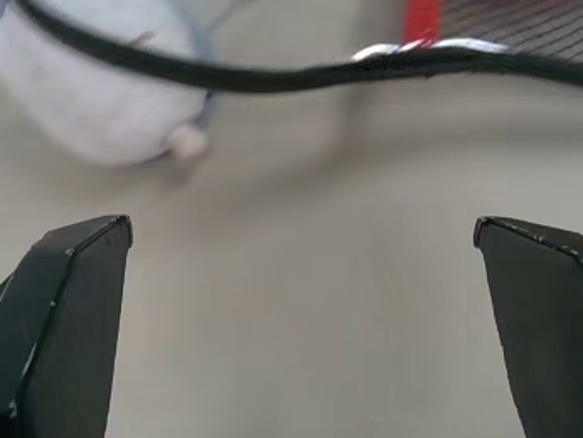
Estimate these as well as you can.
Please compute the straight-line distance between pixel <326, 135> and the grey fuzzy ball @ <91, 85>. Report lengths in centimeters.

7.4

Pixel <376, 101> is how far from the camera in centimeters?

21.2

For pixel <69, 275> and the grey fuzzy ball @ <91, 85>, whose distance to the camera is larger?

grey fuzzy ball @ <91, 85>

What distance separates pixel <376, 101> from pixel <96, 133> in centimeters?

8.8

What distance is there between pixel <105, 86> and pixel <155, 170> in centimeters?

4.6

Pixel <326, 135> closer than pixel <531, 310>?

no

